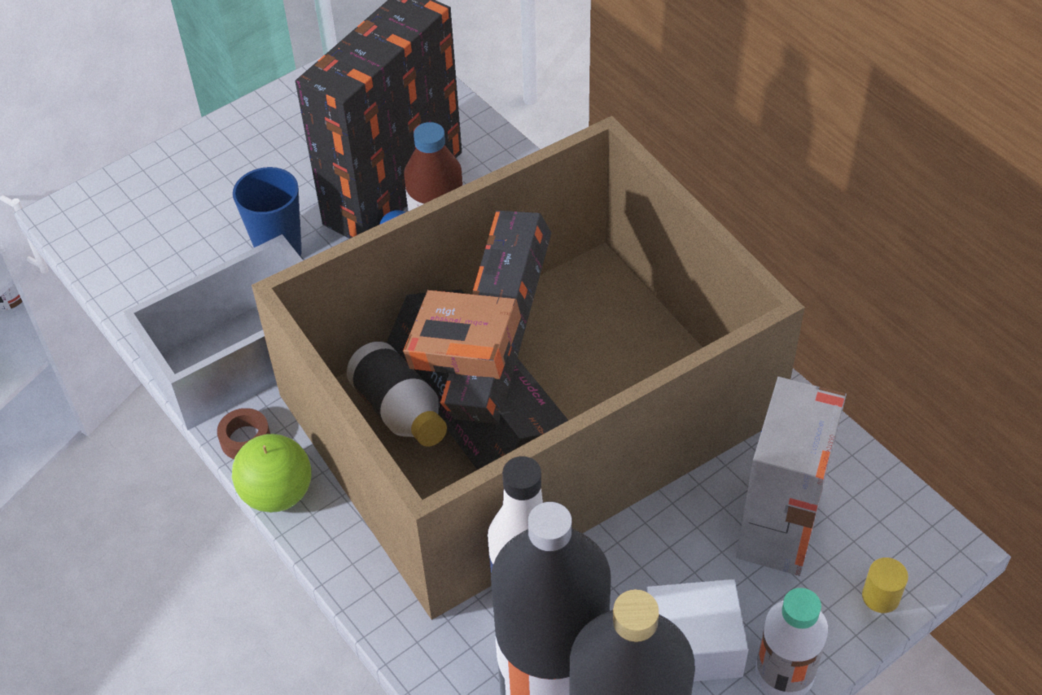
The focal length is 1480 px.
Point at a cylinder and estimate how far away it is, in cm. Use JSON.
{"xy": [885, 585], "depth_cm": 128.6}
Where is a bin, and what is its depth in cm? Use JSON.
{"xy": [208, 330], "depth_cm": 153.1}
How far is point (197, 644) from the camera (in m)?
2.24
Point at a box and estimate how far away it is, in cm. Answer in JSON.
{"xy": [789, 474], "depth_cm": 122.4}
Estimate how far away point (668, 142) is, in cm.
210.5
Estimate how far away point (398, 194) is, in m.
1.61
